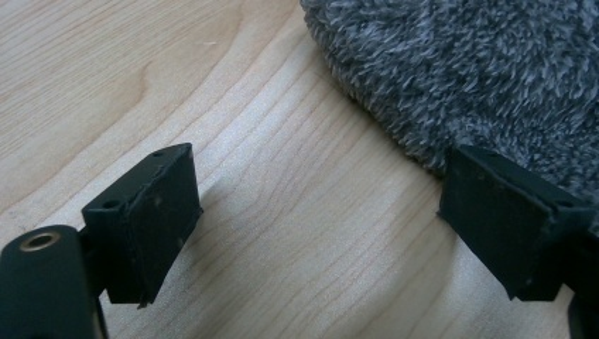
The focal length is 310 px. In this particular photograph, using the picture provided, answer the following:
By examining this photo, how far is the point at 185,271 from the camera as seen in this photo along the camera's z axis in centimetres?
9.4

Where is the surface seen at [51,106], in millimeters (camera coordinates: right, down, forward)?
(-96, -24, 118)

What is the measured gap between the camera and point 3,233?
9.8 cm

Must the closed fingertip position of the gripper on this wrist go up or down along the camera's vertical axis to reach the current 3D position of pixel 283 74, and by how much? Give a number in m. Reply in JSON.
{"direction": "up", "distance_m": 0.041}

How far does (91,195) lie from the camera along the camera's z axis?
0.103m

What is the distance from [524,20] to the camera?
8.8 cm

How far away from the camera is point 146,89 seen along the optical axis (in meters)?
0.121

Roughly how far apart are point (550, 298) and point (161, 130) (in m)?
0.123

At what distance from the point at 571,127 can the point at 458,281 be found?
0.205 feet

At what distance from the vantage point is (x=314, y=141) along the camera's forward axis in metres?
0.112

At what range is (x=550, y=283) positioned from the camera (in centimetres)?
6.5

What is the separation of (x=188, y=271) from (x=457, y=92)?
3.88 inches

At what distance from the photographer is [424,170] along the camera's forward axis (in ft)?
0.356

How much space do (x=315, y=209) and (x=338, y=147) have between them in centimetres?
2.5

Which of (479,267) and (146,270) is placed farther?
(479,267)

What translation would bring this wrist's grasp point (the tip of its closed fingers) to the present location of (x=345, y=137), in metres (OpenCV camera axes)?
(0.007, -0.014, 0.002)

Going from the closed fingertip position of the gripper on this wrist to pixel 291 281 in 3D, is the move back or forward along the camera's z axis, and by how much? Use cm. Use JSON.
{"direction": "back", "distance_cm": 1.9}

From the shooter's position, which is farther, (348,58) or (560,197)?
(348,58)

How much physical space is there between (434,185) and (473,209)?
0.027 m

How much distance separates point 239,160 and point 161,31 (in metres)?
0.074

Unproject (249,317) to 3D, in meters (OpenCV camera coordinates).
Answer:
(-0.015, 0.043, 0.089)

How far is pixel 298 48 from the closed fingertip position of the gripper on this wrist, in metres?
0.058

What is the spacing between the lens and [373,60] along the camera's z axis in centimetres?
9.7

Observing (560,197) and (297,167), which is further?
(297,167)

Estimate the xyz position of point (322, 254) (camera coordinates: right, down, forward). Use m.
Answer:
(0.007, 0.027, 0.096)
